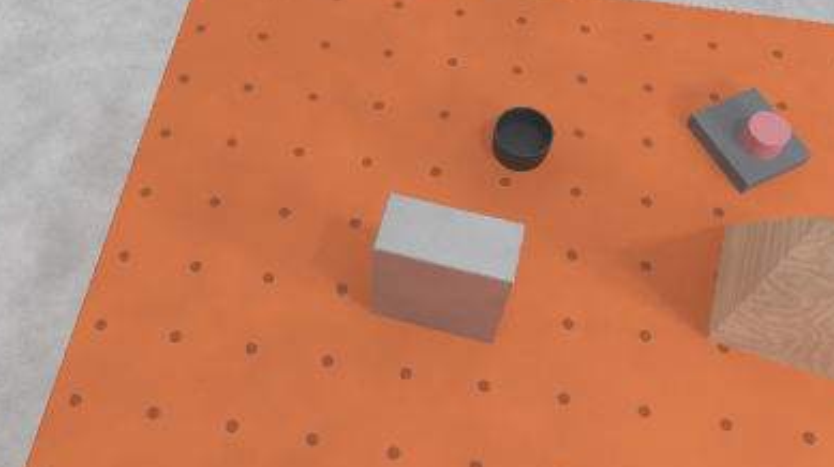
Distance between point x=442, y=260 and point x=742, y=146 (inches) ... 9.9 inches
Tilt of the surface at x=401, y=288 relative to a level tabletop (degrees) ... 90 degrees
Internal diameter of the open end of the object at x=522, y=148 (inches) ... 1.4 inches
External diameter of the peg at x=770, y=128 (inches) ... 1.0 inches
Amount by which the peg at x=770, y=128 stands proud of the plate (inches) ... 0.7 inches
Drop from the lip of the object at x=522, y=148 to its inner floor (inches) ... 0.6 inches
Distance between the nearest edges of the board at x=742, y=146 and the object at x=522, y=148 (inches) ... 3.9 inches
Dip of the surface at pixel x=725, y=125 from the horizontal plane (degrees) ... 0 degrees
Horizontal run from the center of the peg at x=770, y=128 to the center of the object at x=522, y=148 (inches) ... 6.2 inches
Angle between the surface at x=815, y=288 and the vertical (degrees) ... 0 degrees
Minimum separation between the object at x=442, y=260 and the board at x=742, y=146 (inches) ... 6.9 inches
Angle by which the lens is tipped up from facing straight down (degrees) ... 26 degrees
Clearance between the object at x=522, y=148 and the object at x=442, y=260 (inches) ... 3.4 inches
